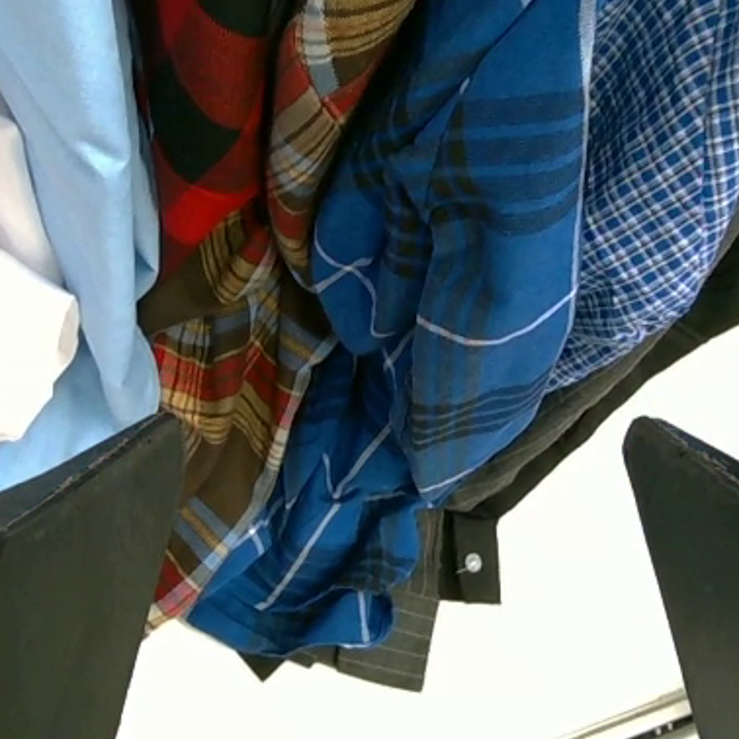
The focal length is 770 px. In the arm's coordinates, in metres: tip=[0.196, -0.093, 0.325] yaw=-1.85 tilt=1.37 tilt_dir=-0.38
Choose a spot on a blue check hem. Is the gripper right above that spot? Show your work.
Blue check hem: pixel (380, 497)
Spot straight below the gripper: (140, 606)
Error right in the image ≈ 0.115 m
Error up in the image ≈ 0.063 m
Image right, in the arm's axes = (cos(yaw), sin(yaw)) = (cos(-1.85), sin(-1.85)) = (-0.276, -0.961)
Image up, in the arm's axes = (-sin(yaw), cos(yaw)) = (0.961, -0.276)
Move = error right × image right + error up × image up = 0.115 × (-0.276, -0.961) + 0.063 × (0.961, -0.276) = (0.029, -0.128) m
New position = tip + move = (0.196, -0.093) + (0.029, -0.128) = (0.225, -0.221) m
Length of the move = √(0.029² + (-0.128)²) = 0.131 m
Lined up (within 0.02 m)? 0.131 ≥ 0.02, so no
